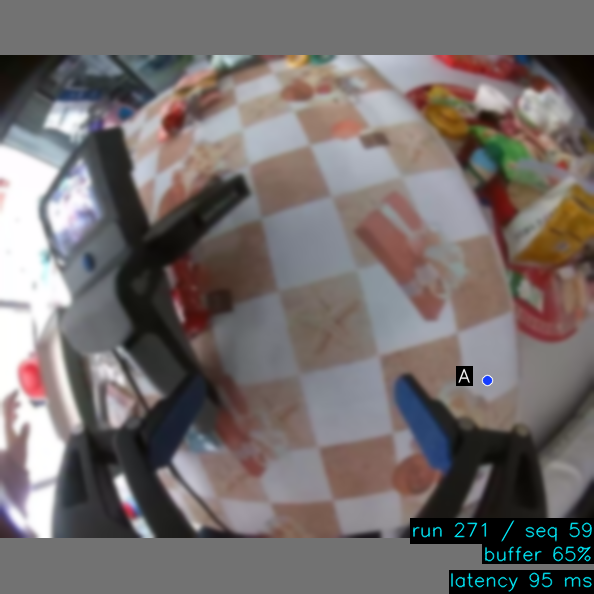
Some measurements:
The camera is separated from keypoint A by 15.5cm.
